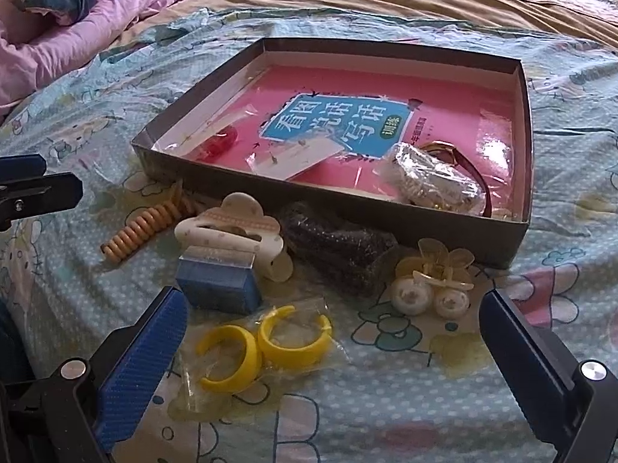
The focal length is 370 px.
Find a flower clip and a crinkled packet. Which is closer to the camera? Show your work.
Flower clip: pixel (433, 280), depth ~ 18.3 cm
Crinkled packet: pixel (427, 172), depth ~ 21.9 cm
Compare the depths: 18.3 < 21.9
Answer: flower clip
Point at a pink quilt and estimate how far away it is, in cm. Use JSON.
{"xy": [36, 37], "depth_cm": 52.1}
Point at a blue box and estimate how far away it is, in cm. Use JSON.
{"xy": [217, 284], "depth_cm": 18.1}
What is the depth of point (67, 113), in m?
0.444
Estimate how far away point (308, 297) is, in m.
0.203
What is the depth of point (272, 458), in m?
0.135
